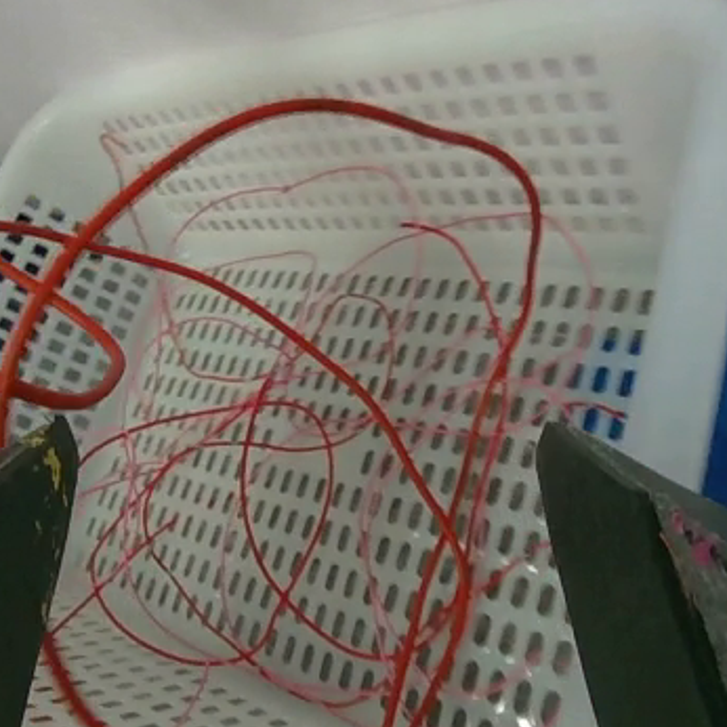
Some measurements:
Will the fingertips stop short of the white basket at column 618, row 89 if the gripper is pushed forward 6cm?
1. Yes
2. No
=> 1
To line up with the white basket at column 618, row 89, should the gripper slide right or left?
1. left
2. right
=> 2
